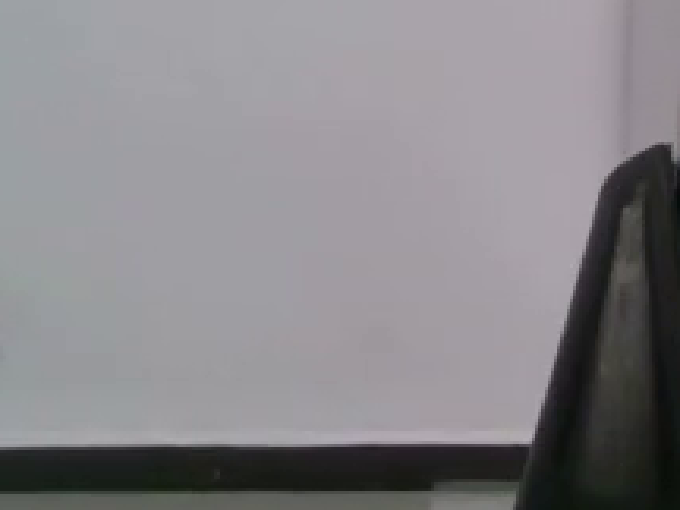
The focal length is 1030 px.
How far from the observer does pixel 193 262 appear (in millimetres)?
692

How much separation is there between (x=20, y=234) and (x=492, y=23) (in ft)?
1.10

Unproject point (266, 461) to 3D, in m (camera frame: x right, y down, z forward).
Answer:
(-0.053, 0.157, 0.818)

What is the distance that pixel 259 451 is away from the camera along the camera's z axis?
32.03 inches

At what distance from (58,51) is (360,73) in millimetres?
161

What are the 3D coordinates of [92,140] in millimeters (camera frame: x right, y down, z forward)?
(-138, -67, 636)

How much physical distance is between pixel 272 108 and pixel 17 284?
234mm

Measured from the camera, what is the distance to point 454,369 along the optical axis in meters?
0.73

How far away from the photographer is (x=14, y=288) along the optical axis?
73.1 centimetres

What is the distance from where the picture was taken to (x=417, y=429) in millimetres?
782

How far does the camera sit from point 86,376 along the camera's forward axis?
78.7cm

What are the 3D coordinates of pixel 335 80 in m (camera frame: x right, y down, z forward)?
(-0.002, -0.097, 0.579)

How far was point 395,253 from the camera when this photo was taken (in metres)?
0.66

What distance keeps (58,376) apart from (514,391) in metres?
0.32

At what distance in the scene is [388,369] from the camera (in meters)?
0.74

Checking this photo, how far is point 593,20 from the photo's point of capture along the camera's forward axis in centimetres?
52.2
